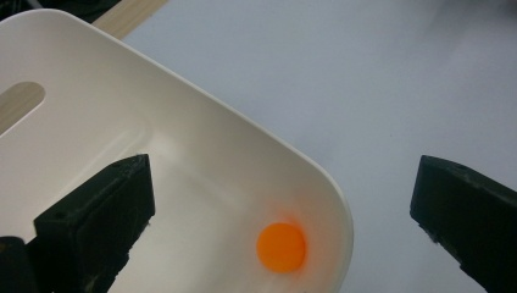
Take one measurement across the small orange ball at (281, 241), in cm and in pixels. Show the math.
Physical span ≈ 4.0 cm
Opposite edges: (281, 224), (281, 272)
Span in the image = 272 − 224 = 48 px
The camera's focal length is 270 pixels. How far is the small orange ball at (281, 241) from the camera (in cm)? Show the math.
Depth = focal length × physical span ÷ span in the image = 270 × 4.0 ÷ 48 = 22.5 cm
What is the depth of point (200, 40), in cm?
36.9
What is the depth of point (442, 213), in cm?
7.9
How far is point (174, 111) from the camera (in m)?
0.204
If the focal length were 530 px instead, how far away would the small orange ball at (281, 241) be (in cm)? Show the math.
Depth = focal length × physical span ÷ span in the image = 530 × 4.0 ÷ 48 = 44.2 cm
